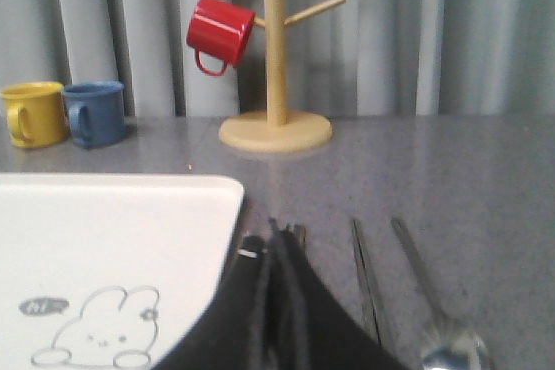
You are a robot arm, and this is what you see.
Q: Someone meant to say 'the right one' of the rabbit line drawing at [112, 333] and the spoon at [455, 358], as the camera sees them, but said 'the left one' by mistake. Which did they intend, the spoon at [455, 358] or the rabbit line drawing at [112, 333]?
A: the spoon
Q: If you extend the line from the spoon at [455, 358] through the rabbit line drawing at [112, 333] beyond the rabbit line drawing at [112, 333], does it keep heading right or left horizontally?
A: left
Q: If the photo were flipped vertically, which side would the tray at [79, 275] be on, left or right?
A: left
